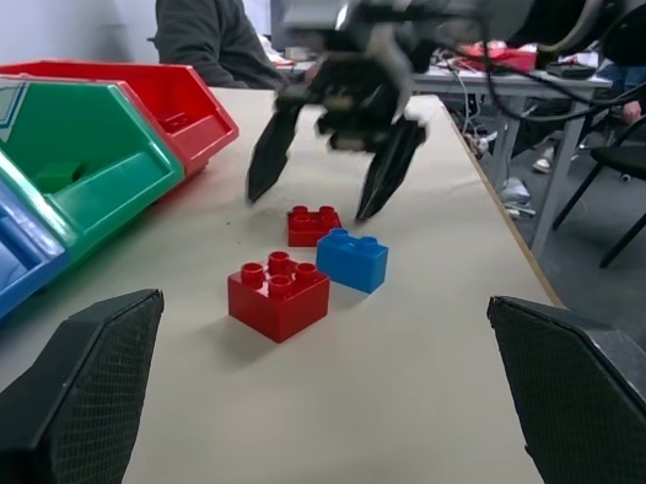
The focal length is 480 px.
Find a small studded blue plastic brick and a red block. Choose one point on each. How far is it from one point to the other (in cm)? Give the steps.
Small studded blue plastic brick: pixel (355, 262), depth ≈ 24.0 cm
Red block: pixel (278, 299), depth ≈ 19.9 cm
Offset across the image ≈ 4.1 cm
Depth offset = 24.0 - 19.9 = 4.1 cm
Total distance = √(offset across the image² + depth offset²) = √(4.1² + 4.1²) = 5.8 cm
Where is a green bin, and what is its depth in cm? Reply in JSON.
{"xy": [63, 167], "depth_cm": 30.6}
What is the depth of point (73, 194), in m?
0.23
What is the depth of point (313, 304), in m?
0.21
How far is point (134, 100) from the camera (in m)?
0.30
